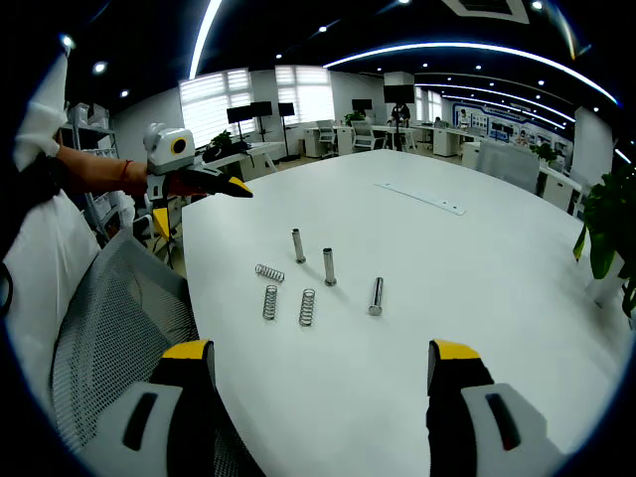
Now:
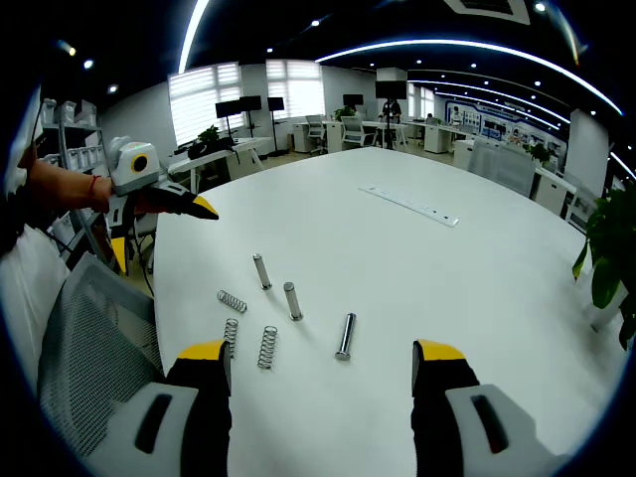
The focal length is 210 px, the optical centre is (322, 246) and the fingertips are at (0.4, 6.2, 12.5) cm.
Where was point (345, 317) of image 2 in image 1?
[375, 280]
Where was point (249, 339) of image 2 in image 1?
[289, 303]
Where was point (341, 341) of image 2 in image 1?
[371, 299]
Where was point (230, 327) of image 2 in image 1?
[269, 295]
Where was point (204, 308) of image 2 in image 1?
[242, 280]
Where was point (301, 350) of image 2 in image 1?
[336, 309]
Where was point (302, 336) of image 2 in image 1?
[337, 298]
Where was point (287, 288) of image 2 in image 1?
[326, 252]
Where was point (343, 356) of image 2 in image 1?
[375, 310]
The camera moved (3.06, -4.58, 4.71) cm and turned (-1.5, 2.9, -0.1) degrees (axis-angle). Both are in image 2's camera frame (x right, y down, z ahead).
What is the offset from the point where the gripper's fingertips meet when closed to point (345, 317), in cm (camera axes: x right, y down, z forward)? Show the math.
In image 1: (375, 280)
Lens distortion: small
Without the rotation = (375, 280) rotated by (1.5, -2.9, 0.1) degrees = (364, 274)
Shift in y = 274 - 317 = -43 px
Pixels from centre = 274 - 246 = 28 px
Depth = (focal length × move down - pixels from centre × move ahead) / shift = (210 × (-4.58) - 28 × 4.71) / (-43) = (-961.8 - 131.88) / (-43) = -1093.68 / (-43) = 25.4 cm
Right of the camera ≈ 3.0 cm
Down from the camera ≈ 9.0 cm
Offset = (right, down, depth) - fingertips = (3.0, 9.0, 25.4) - (0.4, 6.2, 12.5) = (2.6, 2.8, 12.9) cm
Is that point where the fingertips would close? no
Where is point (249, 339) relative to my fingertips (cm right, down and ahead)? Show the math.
In image 1: (289, 303)
Lens distortion: too large to triangulate
Estimated depth ≈ 23.4 cm
Right of the camera ≈ -9.0 cm
Down from the camera ≈ 11.7 cm
Offset = (right, down, depth) - fingertips = (-9.0, 11.7, 23.4) - (0.4, 6.2, 12.5) = (-9.4, 5.5, 10.9) cm
Is that point where the fingertips would close? no
